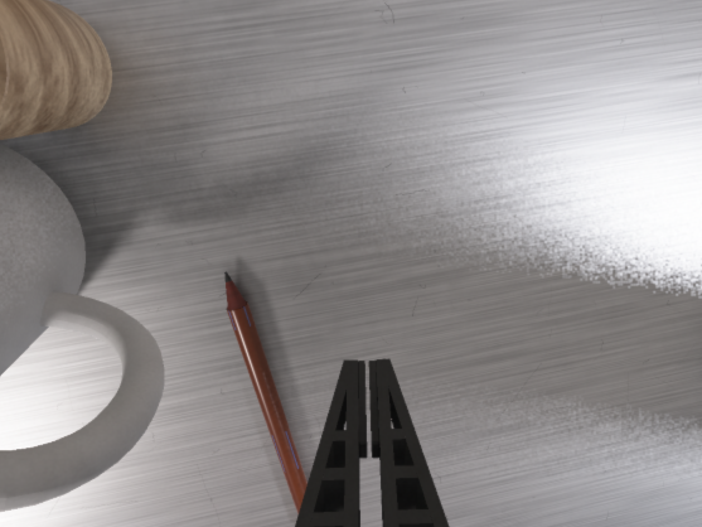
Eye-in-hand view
Which is nearer to us in this shot, the cylinder located at (x=28, y=64) or the pen located at (x=265, y=391)?
The cylinder
The spot at pixel (x=213, y=276) is how far from the camera in inches?
7.0in
Which sits in front relative to the camera, the spot at pixel (x=136, y=494) or the spot at pixel (x=257, y=192)?
The spot at pixel (x=257, y=192)
